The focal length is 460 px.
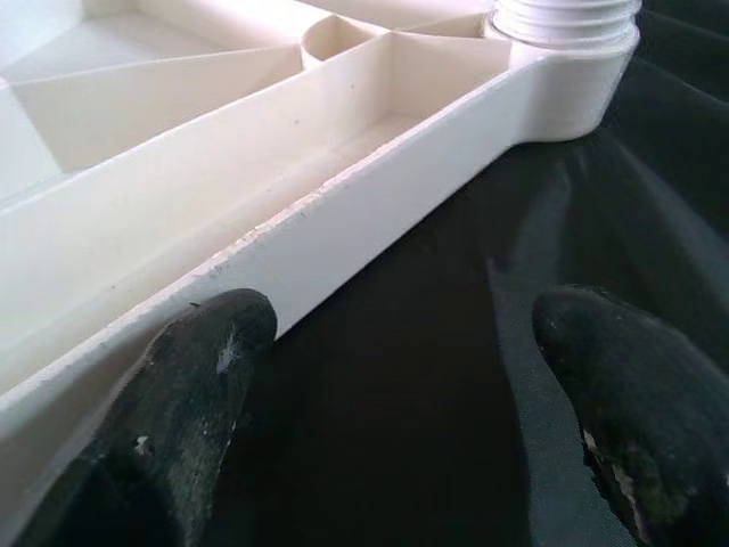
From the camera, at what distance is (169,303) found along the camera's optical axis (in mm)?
85

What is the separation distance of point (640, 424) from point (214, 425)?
0.061 metres

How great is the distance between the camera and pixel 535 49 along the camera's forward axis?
170mm

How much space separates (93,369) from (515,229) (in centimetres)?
12.6

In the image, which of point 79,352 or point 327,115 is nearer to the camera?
point 79,352

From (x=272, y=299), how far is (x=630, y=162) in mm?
163

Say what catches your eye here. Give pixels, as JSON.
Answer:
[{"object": "black cloth", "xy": [457, 375]}]

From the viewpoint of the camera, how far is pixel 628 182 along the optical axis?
0.593ft

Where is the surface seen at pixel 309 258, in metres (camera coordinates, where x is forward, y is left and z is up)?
(0.110, 0.013, 0.002)

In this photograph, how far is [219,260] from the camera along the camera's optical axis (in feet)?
0.303

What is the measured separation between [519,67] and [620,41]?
42mm

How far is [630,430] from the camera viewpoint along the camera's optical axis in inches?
2.51

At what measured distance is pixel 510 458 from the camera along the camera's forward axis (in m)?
0.101

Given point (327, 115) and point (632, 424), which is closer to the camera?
point (632, 424)

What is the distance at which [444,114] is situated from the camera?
0.416 feet

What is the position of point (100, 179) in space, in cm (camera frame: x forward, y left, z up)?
(12.1, 6.9, 2.3)

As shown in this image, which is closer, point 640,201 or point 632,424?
point 632,424

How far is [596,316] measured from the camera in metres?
0.079
